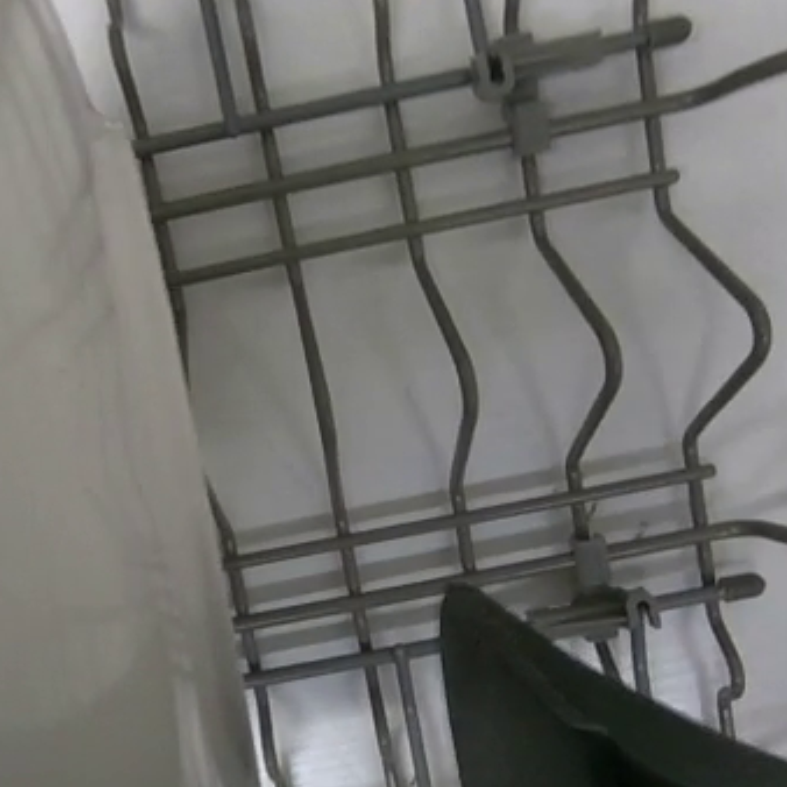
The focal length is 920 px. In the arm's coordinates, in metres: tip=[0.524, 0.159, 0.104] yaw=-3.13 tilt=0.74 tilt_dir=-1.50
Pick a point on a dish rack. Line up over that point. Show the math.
Dish rack: at (334, 592)
Where the gripper would land: (269, 520)
Gap right in the image ~ 0.017 m
Gap up in the image ~ -0.019 m
Image right, in the arm's axes = (cos(yaw), sin(yaw)) = (cos(-3.13), sin(-3.13)) = (-1.000, -0.012)
Image up, in the arm's axes = (-sin(yaw), cos(yaw)) = (0.012, -1.000)
Move = gap right * image right + gap up * image up = 0.017 * (-1.000, -0.012) + (-0.019) * (0.012, -1.000) = (-0.017, 0.019) m
New position = tip + move = (0.524, 0.159) + (-0.017, 0.019) = (0.507, 0.178) m
Length of the move = sqrt((-0.017)**2 + 0.019**2) = 0.025 m
Lined up to begin with (within 0.02 m)? 0.025 >= 0.02, so no
